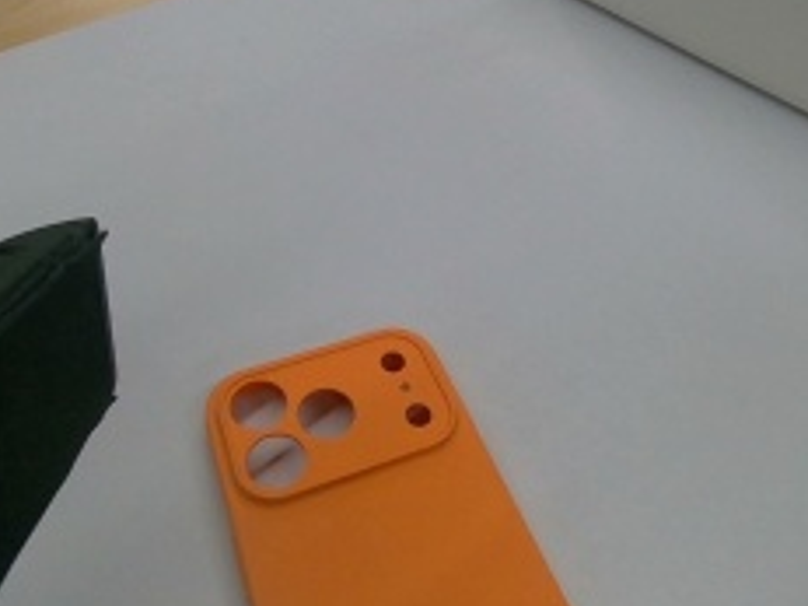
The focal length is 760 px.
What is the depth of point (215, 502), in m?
0.219
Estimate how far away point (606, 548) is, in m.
0.215
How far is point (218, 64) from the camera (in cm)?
37.4
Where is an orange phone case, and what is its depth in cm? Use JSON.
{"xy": [379, 530], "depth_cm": 20.4}
